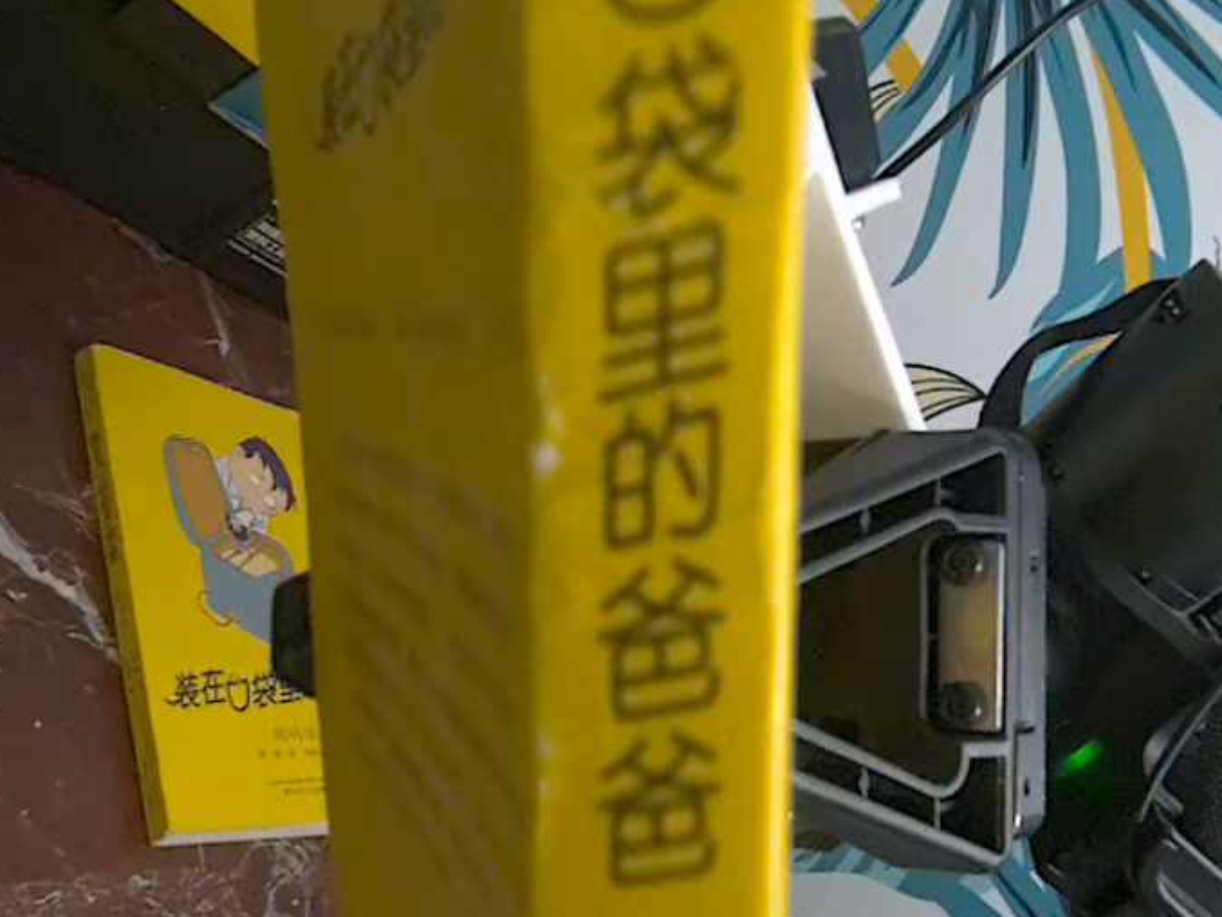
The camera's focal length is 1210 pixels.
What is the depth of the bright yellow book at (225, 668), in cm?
54.5
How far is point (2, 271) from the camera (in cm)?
52.4
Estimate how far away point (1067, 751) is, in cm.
29.6
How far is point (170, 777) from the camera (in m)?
0.48
